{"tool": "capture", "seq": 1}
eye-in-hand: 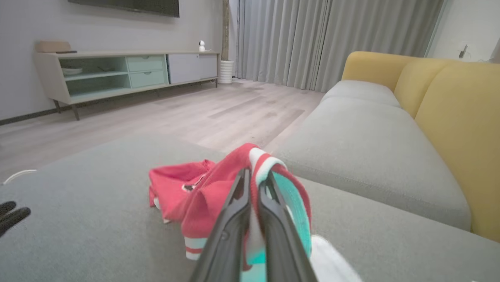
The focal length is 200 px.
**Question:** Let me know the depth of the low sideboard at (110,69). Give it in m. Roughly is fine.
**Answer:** ~2.0 m

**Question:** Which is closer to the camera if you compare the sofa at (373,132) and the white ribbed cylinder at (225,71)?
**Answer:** the sofa

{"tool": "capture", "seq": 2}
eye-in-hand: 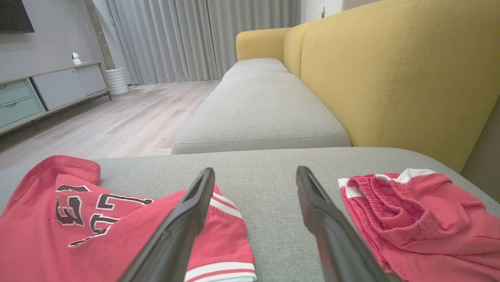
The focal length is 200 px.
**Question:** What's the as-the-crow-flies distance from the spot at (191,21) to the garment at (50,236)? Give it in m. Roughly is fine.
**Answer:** ~3.8 m

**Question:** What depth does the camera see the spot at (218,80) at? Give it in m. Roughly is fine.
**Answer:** ~3.6 m

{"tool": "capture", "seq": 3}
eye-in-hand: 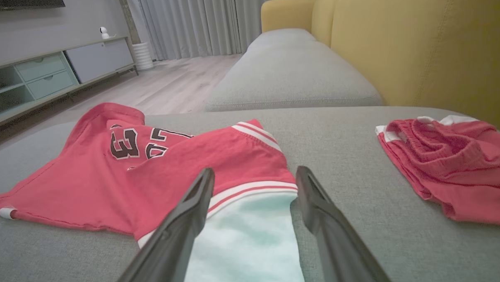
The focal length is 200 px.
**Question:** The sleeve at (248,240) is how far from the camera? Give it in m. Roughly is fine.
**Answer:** ~0.2 m

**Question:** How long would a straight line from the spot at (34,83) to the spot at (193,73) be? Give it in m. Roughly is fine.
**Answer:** ~1.5 m

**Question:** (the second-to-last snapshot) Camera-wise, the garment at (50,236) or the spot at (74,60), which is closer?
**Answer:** the garment at (50,236)

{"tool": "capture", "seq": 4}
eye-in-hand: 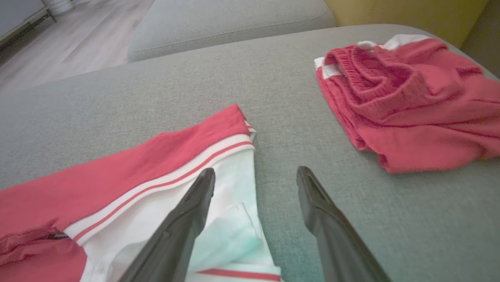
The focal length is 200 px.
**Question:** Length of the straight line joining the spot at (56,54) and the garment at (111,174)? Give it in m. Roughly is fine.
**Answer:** ~2.1 m

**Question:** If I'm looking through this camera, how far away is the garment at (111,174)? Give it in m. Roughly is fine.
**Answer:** ~0.2 m

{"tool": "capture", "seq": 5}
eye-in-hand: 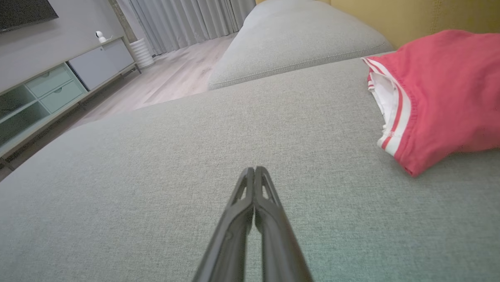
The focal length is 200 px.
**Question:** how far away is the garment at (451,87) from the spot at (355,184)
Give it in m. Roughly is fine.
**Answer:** ~0.1 m

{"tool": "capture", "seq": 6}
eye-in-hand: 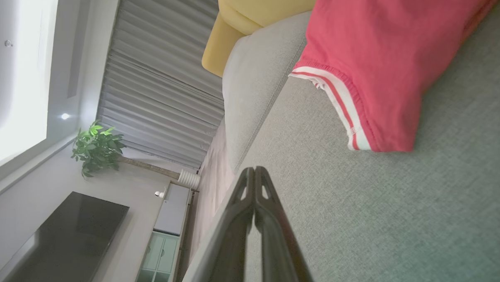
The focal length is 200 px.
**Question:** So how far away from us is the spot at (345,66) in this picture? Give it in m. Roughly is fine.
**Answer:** ~0.2 m

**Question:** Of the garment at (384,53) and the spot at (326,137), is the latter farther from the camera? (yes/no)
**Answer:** yes

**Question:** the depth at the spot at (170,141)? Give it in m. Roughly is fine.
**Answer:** ~4.0 m

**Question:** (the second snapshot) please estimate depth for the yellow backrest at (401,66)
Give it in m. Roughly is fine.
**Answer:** ~0.5 m

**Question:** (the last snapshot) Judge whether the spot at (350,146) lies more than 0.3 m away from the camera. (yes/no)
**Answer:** no

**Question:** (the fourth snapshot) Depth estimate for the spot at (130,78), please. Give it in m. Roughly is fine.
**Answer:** ~0.3 m

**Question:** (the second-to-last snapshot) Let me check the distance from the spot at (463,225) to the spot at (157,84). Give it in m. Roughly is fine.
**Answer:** ~2.5 m

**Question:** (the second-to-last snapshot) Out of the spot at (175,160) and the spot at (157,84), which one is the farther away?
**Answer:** the spot at (157,84)

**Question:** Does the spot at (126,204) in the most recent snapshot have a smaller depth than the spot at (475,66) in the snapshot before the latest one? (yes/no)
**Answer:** no

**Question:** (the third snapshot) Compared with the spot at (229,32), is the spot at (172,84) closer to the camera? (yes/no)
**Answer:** yes

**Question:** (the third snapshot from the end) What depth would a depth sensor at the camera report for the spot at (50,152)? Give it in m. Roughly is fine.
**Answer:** ~0.2 m

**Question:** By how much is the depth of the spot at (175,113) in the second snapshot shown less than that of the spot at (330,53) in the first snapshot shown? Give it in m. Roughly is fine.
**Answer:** 1.3 m

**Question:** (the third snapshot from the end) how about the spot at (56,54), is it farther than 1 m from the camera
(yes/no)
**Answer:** yes

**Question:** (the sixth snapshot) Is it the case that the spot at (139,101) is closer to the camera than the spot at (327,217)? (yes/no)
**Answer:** no

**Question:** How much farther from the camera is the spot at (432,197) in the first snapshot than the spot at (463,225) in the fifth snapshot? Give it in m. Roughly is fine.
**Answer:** 0.4 m

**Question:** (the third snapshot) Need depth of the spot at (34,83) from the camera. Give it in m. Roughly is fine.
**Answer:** ~1.7 m

